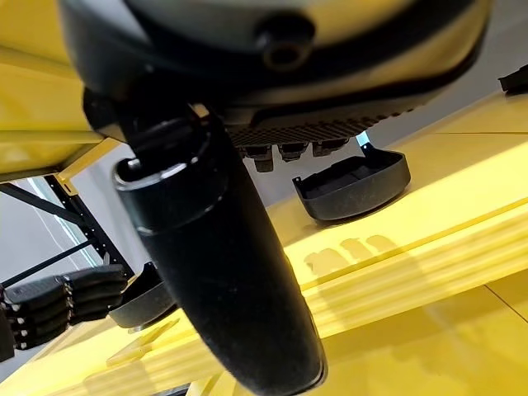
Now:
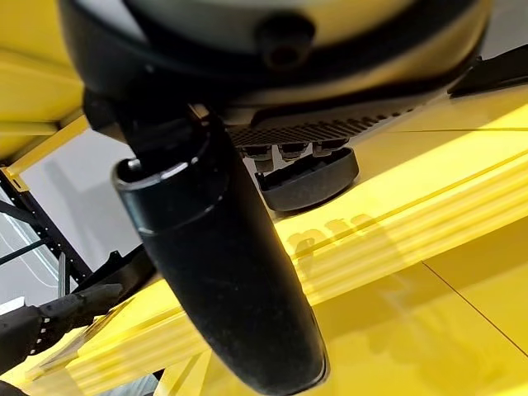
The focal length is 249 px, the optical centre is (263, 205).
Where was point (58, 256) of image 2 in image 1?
[103, 256]
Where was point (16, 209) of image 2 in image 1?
[65, 212]
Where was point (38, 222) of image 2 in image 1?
[85, 223]
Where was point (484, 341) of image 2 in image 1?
out of view
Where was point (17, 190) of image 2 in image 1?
[68, 194]
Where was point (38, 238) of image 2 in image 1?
[85, 239]
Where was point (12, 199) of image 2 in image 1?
[63, 202]
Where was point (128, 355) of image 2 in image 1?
[172, 361]
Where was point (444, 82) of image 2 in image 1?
on the gripper
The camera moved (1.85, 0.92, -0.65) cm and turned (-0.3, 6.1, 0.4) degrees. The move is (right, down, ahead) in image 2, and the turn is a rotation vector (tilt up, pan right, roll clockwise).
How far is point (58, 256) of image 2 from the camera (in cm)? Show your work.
Same point in image 1: (103, 256)
Lens distortion: small
Corrected for the turn = (103, 256) rotated by (0.3, -6.1, -0.4) degrees = (63, 260)
Parallax in x = 63 - 58 = 5 px, too small to triangulate
Depth by eye ≈ 71.6 cm
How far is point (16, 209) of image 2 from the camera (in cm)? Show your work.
Same point in image 1: (65, 212)
Lens distortion: small
Corrected for the turn = (65, 212) rotated by (0.3, -6.1, -0.4) degrees = (18, 213)
Parallax in y = 213 - 209 = 4 px, too small to triangulate
Depth by eye ≈ 63.3 cm
